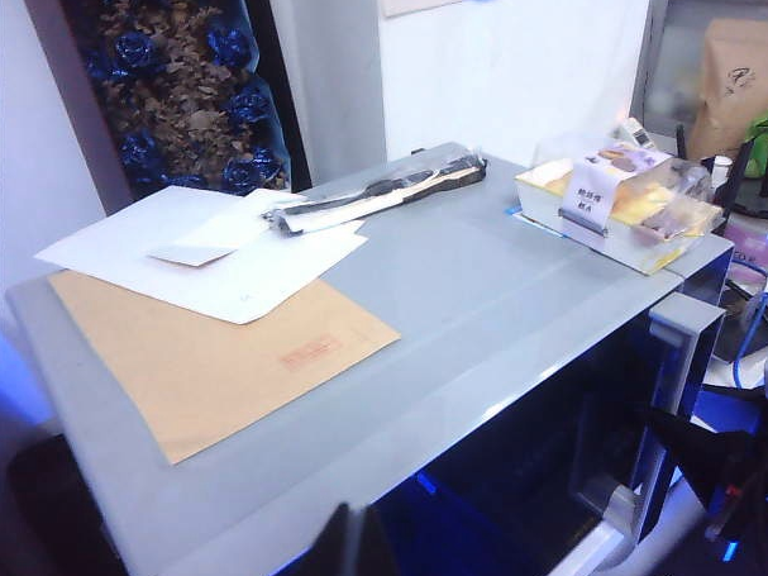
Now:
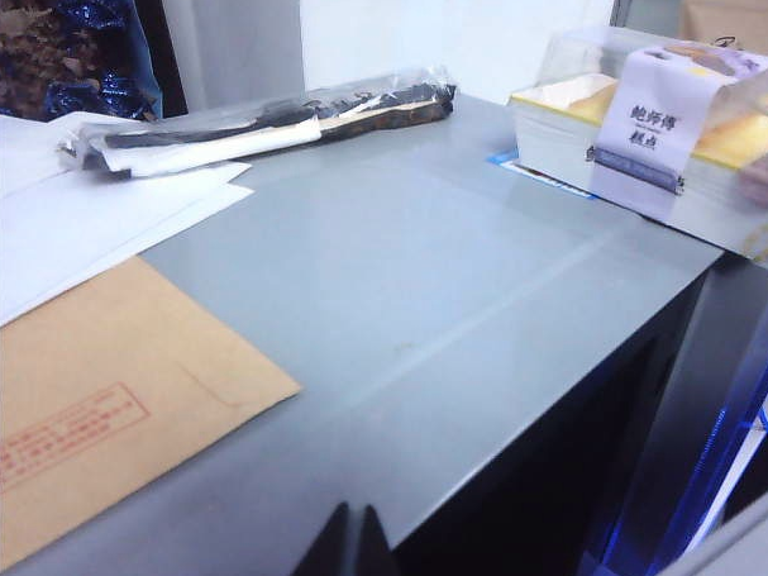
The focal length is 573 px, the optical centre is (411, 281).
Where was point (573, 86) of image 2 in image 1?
[554, 167]
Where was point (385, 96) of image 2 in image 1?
[441, 172]
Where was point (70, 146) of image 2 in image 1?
[270, 217]
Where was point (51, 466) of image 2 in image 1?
[309, 363]
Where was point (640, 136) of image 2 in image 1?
[583, 205]
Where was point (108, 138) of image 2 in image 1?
[285, 209]
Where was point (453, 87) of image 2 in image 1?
[486, 160]
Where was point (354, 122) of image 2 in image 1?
[422, 190]
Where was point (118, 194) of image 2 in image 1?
[298, 243]
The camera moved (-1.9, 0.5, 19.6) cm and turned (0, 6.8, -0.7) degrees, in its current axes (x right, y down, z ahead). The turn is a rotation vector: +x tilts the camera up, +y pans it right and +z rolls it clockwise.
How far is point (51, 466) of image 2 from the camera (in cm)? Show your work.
Match in image 1: (309, 363)
Lens distortion: small
Corrected for the turn = (309, 363) rotated by (0, -6.8, 0.7) degrees = (236, 364)
Shift in x = 236 - 51 = 185 px
Pixels from centre = 236 - 411 = -175 px
Depth = (focal length * move right - pixels from centre * move ahead) / shift = (573 * (-1.9) - (-175) * 19.6) / 185 = (-1088.7 - (-3430)) / 185 = 2341.3 / 185 = 12.7 cm
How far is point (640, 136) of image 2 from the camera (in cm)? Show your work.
Match in image 1: (583, 205)
Lens distortion: small
Corrected for the turn = (583, 205) rotated by (0, -6.8, 0.7) degrees = (512, 209)
Shift in x = 512 - 640 = -128 px
Pixels from centre = 512 - 411 = 101 px
Depth = (focal length * move right - pixels from centre * move ahead) / shift = (573 * (-1.9) - 101 * 19.6) / (-128) = (-1088.7 - 1979.6) / (-128) = -3068.3 / (-128) = 24.0 cm
